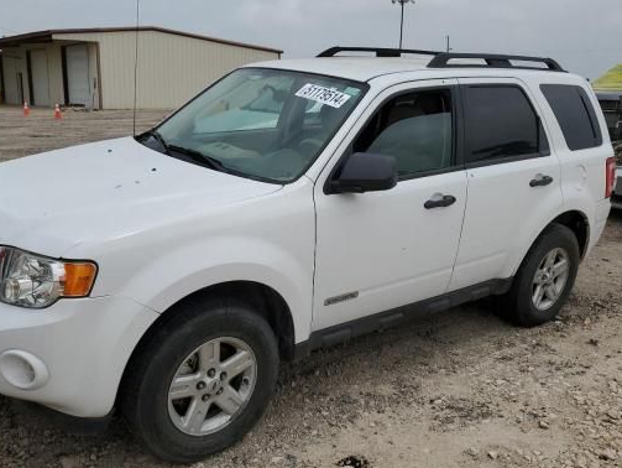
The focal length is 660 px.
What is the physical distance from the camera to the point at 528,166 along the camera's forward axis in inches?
167

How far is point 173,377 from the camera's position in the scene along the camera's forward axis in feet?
8.94

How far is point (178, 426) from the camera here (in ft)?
9.24

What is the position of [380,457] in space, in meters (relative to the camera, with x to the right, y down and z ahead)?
(0.33, 1.06, 3.11)

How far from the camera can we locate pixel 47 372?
2.44 meters

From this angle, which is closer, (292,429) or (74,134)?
(292,429)

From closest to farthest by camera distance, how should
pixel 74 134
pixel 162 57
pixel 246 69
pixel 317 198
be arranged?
pixel 317 198 → pixel 246 69 → pixel 74 134 → pixel 162 57

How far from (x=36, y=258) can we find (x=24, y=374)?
45 cm

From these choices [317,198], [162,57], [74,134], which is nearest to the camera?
[317,198]

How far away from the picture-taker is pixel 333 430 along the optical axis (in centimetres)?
331

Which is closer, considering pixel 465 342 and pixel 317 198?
pixel 317 198

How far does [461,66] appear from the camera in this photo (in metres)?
4.18

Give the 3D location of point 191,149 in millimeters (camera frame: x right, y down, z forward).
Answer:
(-659, -465, 3613)

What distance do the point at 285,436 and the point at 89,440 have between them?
37.1 inches

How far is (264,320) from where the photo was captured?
303 cm

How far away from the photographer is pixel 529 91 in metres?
4.43

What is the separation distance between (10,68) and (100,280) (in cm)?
4273

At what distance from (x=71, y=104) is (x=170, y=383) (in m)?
34.5

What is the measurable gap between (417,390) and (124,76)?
3142 cm

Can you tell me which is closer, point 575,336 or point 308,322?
point 308,322

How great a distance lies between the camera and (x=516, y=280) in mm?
4527

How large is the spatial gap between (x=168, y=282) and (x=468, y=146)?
83.3 inches

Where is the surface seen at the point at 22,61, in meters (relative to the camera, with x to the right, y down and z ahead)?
(-16.98, -10.16, 38.50)
